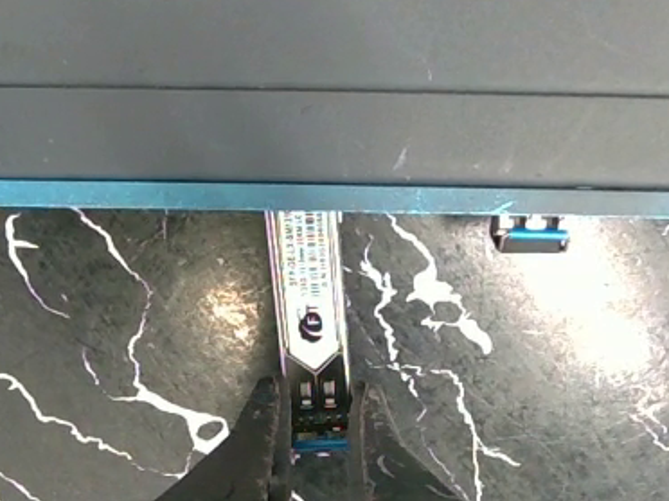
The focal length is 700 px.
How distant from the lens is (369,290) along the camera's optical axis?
0.559ft

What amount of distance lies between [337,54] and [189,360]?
0.09m

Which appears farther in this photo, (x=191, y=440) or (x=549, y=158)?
(x=191, y=440)

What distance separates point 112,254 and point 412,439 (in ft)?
0.32

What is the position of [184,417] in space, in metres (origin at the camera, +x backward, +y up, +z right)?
(-0.176, -0.043, -0.038)

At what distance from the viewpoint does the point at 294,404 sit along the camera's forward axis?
0.14 m

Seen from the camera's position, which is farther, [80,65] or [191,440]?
[191,440]

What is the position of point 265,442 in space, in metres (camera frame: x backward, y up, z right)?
(-0.103, -0.029, -0.010)

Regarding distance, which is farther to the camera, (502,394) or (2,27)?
(502,394)

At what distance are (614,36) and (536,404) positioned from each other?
93 mm

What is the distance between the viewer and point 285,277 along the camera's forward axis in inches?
5.38

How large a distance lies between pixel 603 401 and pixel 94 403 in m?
0.13

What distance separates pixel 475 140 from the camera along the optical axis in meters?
0.12

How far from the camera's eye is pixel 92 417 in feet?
0.58

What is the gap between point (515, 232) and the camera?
0.431ft

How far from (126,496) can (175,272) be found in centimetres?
6.2

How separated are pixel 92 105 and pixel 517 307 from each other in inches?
4.17

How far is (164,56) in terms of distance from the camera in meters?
0.12

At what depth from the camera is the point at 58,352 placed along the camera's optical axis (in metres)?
0.17

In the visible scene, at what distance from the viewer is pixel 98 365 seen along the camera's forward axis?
0.17 metres

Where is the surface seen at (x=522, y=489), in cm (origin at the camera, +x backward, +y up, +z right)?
(-17.7, -6.2, 4.9)
